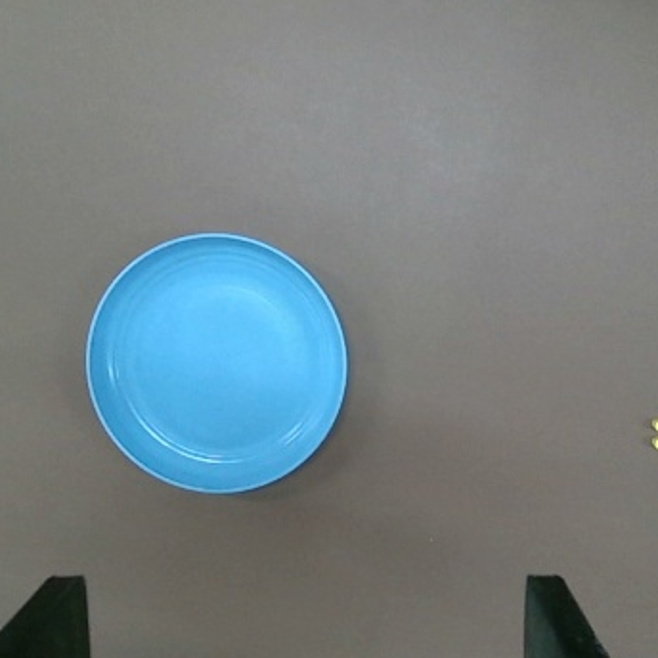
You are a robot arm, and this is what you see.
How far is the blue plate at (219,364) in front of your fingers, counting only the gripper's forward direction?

41.6 centimeters

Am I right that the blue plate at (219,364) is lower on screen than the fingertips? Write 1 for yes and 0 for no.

0

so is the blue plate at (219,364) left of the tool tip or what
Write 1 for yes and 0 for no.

1

